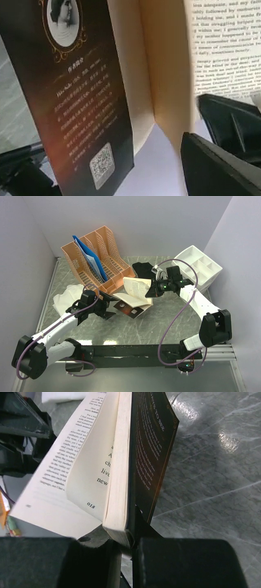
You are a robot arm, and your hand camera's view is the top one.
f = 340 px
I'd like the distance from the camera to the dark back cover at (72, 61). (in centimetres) ~18.8 centimetres.
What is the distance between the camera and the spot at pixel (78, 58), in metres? ~0.192 metres.
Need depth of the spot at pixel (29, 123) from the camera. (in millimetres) ~487 millimetres.
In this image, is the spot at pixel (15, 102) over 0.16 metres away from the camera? Yep.
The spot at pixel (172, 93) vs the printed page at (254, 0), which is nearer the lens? The printed page at (254, 0).
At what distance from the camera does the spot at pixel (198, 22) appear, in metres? ~0.233 metres.
